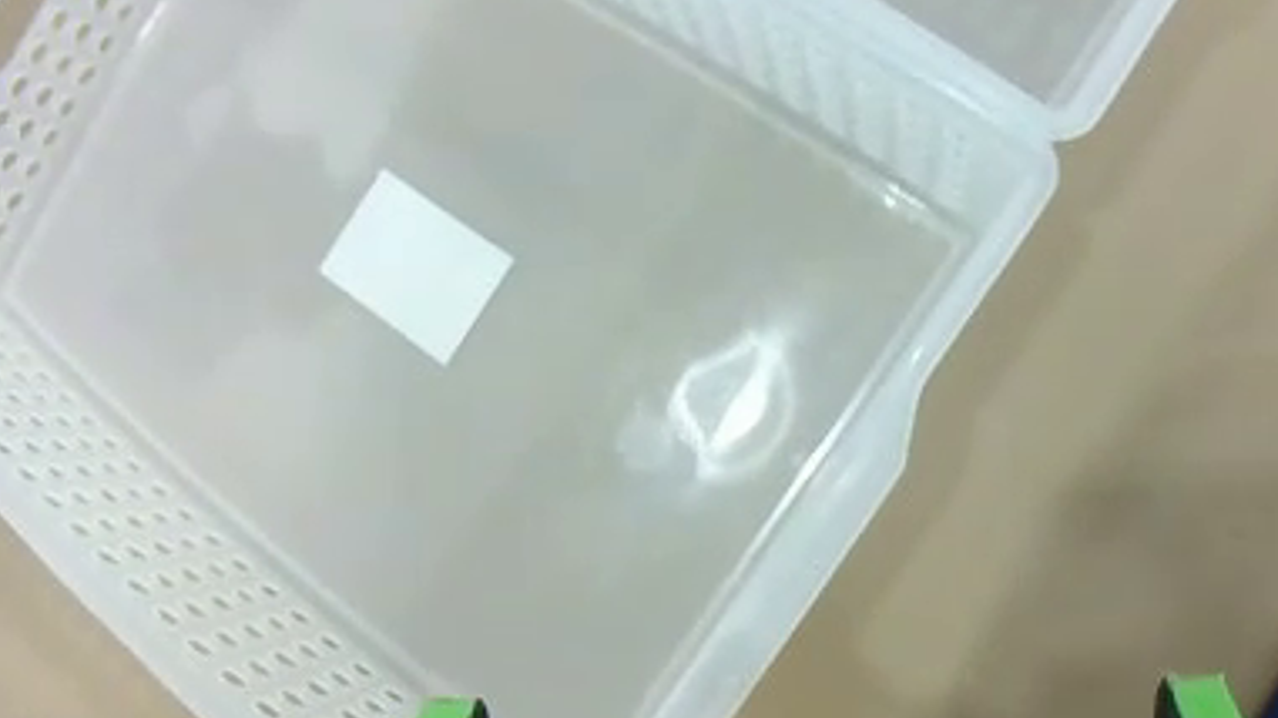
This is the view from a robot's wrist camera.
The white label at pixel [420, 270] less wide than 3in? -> yes
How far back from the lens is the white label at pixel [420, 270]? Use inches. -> It's about 13.0in away.
